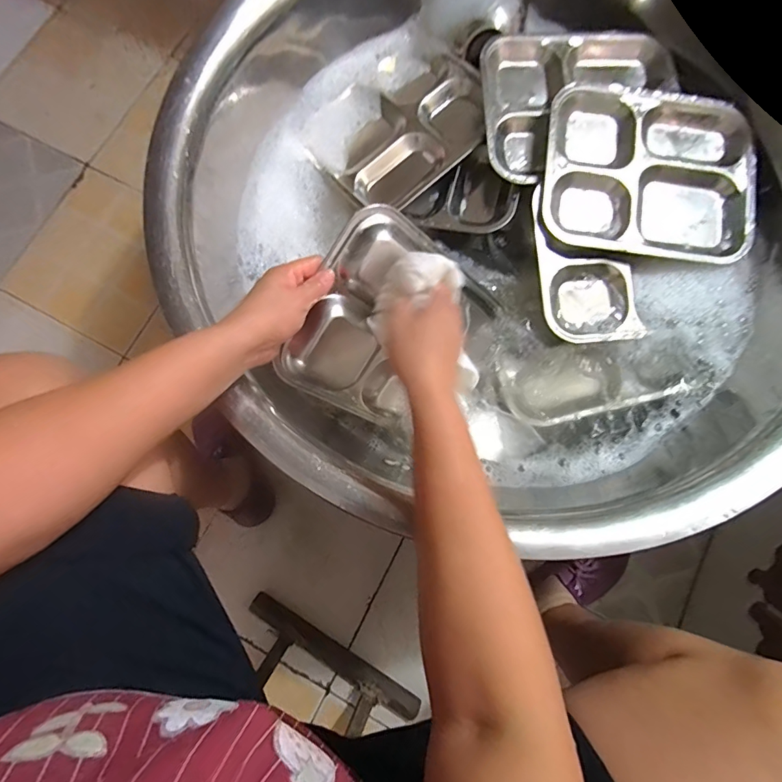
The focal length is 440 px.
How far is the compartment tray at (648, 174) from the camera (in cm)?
53.6
